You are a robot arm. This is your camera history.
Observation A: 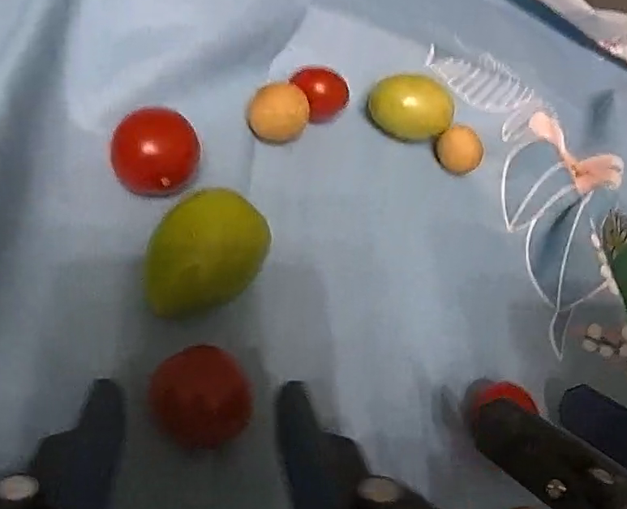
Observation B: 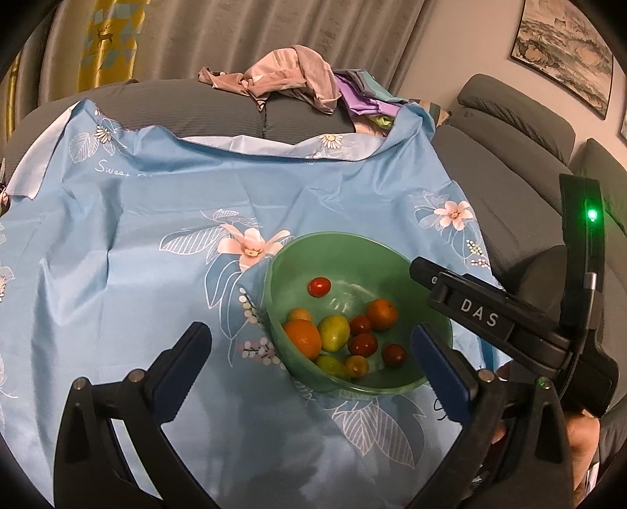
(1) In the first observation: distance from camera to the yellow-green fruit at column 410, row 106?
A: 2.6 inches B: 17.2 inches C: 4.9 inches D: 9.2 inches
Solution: D
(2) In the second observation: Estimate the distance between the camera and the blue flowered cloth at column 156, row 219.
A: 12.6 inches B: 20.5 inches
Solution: A
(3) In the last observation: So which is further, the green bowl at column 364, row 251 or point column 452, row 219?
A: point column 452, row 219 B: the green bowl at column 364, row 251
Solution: A
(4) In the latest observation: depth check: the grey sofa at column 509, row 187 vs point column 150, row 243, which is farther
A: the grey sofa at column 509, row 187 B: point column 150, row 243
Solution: A
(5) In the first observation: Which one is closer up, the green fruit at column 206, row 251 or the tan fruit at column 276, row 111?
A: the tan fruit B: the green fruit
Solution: B
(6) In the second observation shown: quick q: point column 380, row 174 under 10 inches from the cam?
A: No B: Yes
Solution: A
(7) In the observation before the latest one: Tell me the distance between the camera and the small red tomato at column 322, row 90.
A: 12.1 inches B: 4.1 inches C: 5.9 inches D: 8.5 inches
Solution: D
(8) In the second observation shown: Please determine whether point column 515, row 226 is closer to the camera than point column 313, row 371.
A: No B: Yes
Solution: A
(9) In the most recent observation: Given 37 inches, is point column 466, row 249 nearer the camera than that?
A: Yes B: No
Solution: A
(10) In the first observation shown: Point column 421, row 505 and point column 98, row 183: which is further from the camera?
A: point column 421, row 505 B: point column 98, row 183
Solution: B
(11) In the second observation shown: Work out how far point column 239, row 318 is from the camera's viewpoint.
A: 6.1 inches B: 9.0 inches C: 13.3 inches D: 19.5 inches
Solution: B
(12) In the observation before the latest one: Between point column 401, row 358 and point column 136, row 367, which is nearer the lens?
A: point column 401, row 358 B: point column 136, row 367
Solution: B
